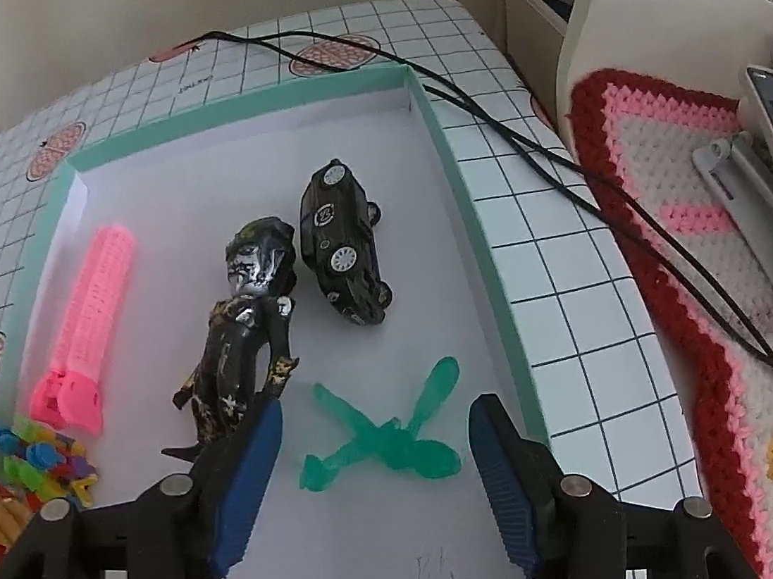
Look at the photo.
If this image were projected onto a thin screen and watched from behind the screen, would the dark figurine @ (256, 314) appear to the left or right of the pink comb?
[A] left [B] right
A
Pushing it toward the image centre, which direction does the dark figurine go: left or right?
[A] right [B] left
A
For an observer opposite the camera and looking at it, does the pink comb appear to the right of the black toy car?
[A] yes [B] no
A
